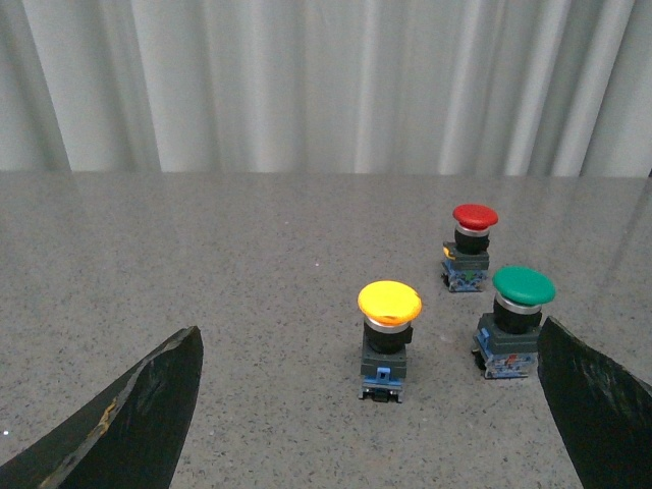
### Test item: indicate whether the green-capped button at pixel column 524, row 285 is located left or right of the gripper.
right

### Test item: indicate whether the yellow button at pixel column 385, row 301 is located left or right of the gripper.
right

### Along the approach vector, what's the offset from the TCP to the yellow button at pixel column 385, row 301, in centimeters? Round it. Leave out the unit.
12

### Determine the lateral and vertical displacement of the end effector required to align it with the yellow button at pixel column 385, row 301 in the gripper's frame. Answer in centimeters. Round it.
right 3; down 8

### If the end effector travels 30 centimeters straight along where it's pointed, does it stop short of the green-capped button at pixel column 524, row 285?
Nope.

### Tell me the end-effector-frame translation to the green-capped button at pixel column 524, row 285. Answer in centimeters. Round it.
right 12; down 8; forward 14

